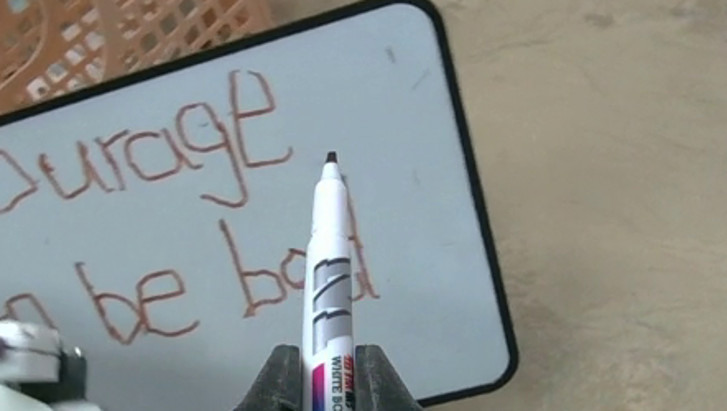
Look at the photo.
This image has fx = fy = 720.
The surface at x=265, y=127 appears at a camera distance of 13.4 inches.
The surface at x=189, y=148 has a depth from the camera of 13.6 inches.
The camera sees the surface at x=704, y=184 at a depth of 18.4 inches.
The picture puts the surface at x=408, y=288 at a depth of 14.3 inches.
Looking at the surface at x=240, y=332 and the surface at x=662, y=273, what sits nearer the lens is the surface at x=240, y=332.
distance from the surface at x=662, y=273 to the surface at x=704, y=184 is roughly 2.9 inches
